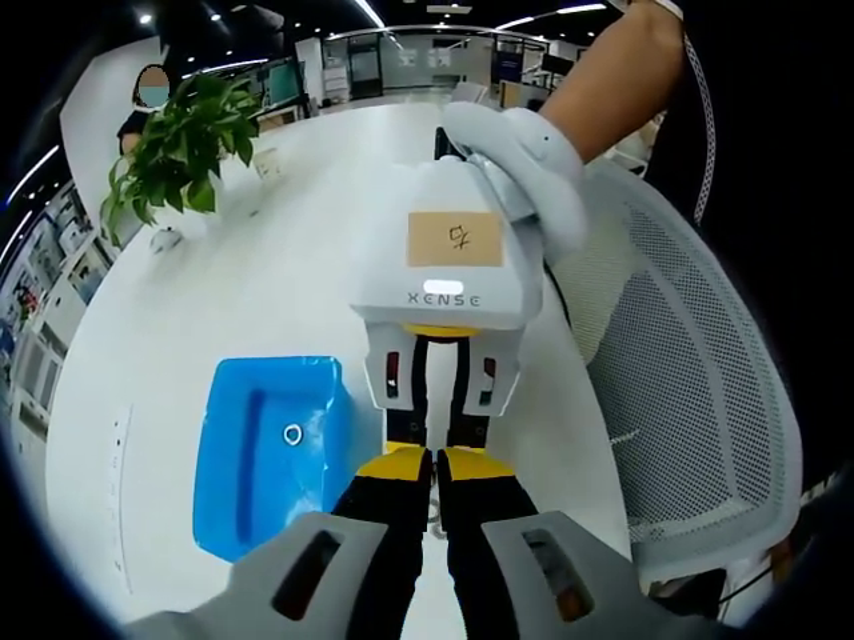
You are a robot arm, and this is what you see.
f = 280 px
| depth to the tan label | 7.6 cm |
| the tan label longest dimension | 2.6 cm |
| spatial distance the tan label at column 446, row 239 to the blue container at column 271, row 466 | 23.3 cm |
